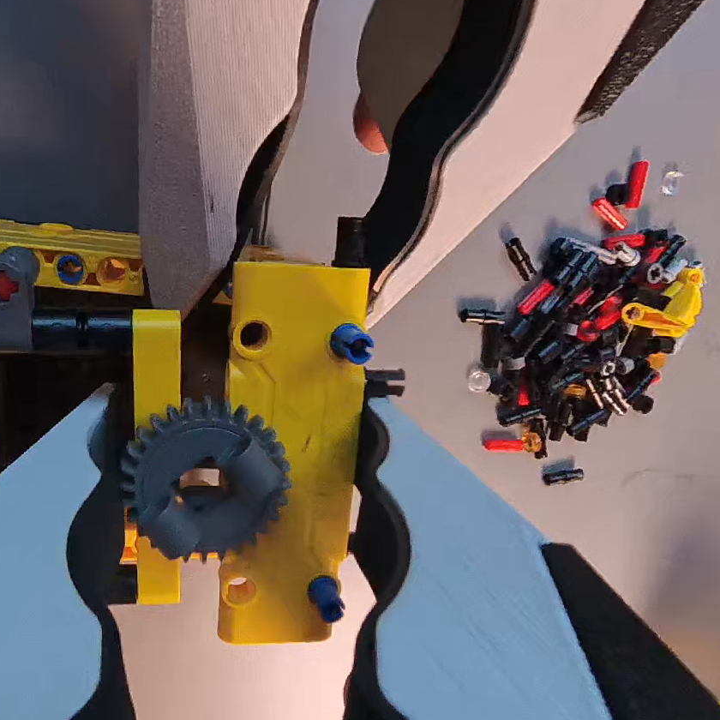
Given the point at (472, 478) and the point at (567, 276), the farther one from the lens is the point at (567, 276).
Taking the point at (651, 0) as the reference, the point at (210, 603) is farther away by 109mm.
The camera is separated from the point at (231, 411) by 118mm.
